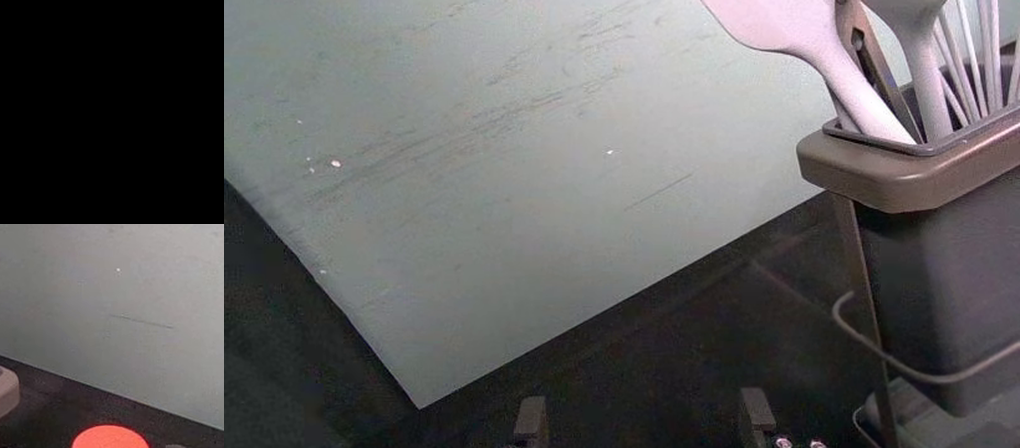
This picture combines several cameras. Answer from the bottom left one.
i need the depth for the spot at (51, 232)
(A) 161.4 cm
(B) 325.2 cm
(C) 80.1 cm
C
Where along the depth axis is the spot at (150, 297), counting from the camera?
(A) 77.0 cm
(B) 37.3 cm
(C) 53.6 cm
A
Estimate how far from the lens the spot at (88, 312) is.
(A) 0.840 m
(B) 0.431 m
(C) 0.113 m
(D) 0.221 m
A
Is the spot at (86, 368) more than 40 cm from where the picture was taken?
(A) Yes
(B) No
A
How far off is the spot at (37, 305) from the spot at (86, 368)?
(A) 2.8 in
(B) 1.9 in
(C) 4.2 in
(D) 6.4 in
D
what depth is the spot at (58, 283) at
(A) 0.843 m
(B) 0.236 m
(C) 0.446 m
A
